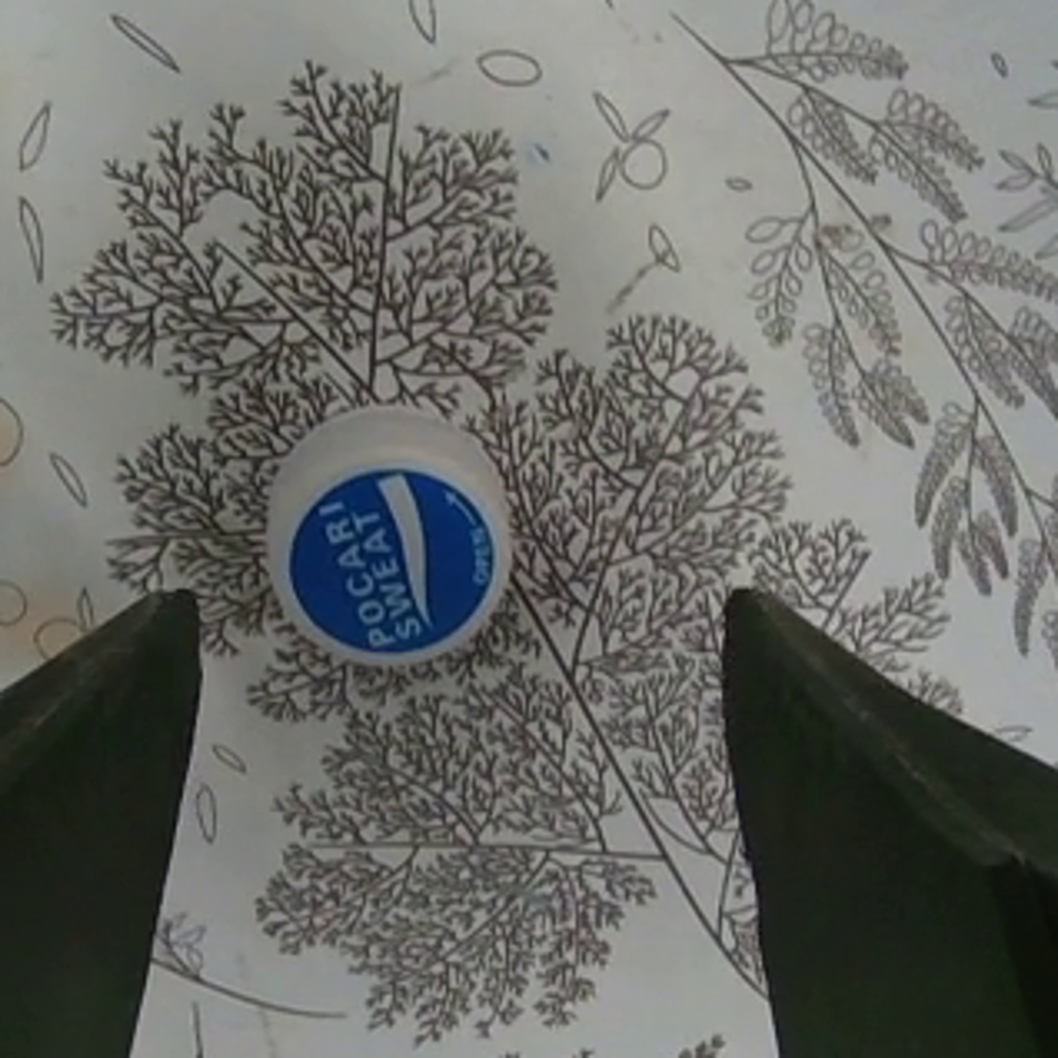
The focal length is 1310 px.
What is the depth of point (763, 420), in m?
0.17
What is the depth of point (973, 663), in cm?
18.8
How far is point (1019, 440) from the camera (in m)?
0.18
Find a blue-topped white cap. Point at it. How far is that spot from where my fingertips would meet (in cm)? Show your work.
Where the fingertips would meet: pixel (458, 622), depth ≈ 14.9 cm
Blue-topped white cap: pixel (390, 537), depth ≈ 15.6 cm
Ahead = object depth - fingertip depth = 15.6 - 14.9 = 0.7 cm
Right of the fingertips ≈ -0.8 cm
Down from the fingertips ≈ -0.9 cm
Total distance = √(ahead² + right² + down²) = √(0.7² + (-0.8)² + (-0.9)²) = 1.4 cm
